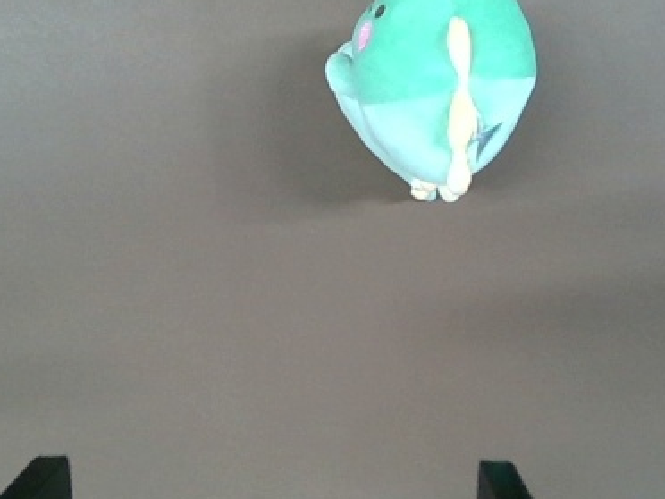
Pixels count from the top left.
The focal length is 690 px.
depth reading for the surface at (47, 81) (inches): 21.0
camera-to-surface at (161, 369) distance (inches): 23.3
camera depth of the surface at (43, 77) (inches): 21.0
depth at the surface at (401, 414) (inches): 23.7
